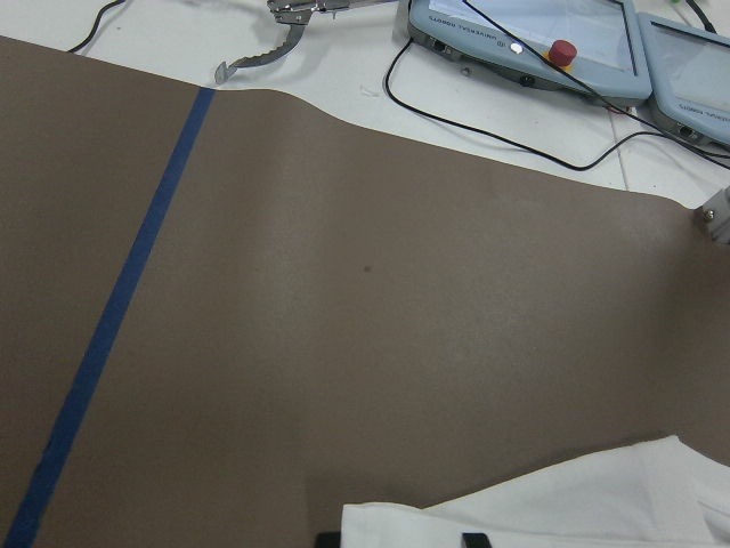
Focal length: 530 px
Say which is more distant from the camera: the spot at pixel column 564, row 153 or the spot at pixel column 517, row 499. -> spot at pixel column 564, row 153
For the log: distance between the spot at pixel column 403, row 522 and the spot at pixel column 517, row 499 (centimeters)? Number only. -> 6.1
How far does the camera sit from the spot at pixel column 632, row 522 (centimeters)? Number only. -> 25.9
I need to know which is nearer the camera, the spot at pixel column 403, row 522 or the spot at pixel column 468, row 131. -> spot at pixel column 403, row 522
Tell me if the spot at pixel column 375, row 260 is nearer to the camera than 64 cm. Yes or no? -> yes
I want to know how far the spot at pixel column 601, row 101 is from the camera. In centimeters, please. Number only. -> 63.5
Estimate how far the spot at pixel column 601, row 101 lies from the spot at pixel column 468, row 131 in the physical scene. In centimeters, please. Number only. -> 20.0
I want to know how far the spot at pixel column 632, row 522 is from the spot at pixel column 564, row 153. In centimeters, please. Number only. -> 41.6
